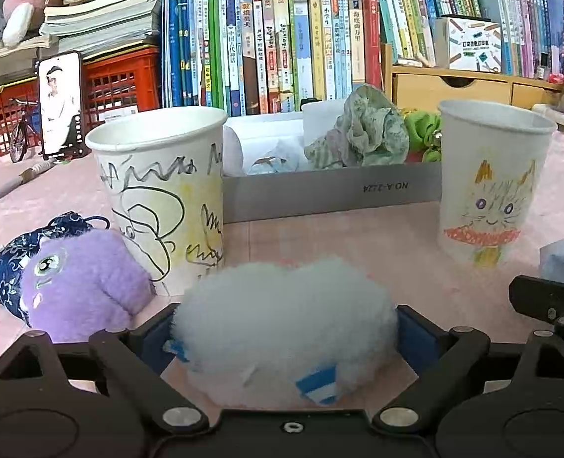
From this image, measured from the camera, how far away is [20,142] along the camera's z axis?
49.9 centimetres

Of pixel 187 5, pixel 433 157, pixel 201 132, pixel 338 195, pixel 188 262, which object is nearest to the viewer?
pixel 201 132

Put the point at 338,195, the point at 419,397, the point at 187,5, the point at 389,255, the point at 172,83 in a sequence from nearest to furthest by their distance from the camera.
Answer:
1. the point at 419,397
2. the point at 389,255
3. the point at 338,195
4. the point at 187,5
5. the point at 172,83

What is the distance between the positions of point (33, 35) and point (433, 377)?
2.159 feet

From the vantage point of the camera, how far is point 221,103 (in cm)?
58.0

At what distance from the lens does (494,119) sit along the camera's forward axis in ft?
0.680

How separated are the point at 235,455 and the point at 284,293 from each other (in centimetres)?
7.6

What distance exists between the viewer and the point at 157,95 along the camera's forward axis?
536 millimetres

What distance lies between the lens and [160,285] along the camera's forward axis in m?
0.193

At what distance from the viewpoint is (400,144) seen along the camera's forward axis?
0.303 m

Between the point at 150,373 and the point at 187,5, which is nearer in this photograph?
the point at 150,373

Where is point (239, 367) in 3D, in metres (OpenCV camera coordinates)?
(-0.013, 0.043, 0.110)

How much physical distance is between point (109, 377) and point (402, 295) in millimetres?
150

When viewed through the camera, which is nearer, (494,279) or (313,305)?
(313,305)

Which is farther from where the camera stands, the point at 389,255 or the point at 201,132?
the point at 389,255

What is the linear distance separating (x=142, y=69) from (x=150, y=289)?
0.431m

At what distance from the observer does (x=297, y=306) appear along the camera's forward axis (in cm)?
12.1

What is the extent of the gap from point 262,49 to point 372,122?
13.74 inches

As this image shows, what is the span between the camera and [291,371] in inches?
4.30

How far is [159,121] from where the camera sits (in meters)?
0.207

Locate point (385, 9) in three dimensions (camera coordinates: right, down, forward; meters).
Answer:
(0.176, -0.375, 0.537)

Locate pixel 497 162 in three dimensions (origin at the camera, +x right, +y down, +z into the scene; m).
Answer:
(0.111, -0.034, 0.166)

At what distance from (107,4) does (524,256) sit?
599 mm
